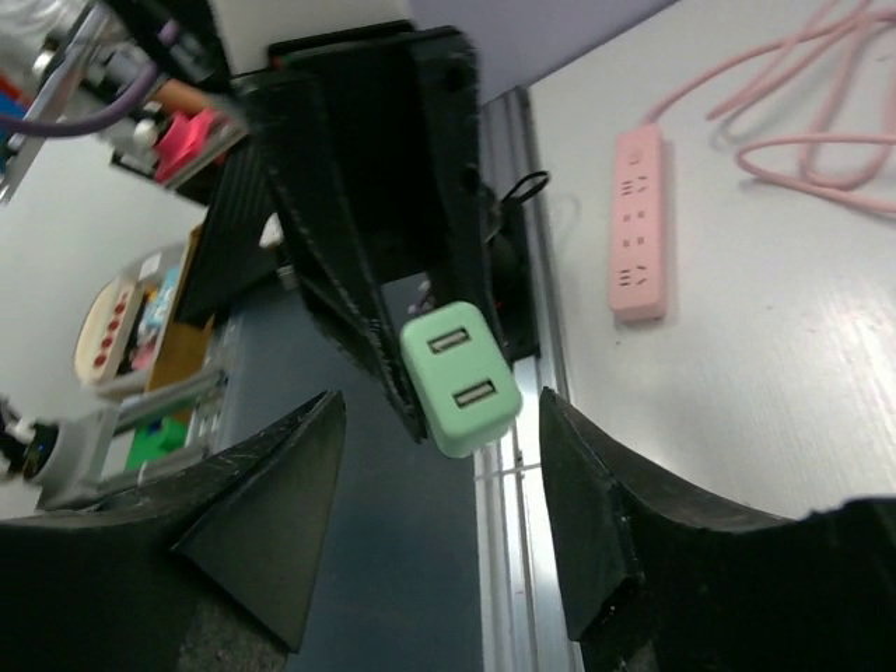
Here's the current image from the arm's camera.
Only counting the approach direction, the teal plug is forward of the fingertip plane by 1.3 cm.
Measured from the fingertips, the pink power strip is 39.8 cm away.
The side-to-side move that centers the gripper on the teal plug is 0.6 cm right.
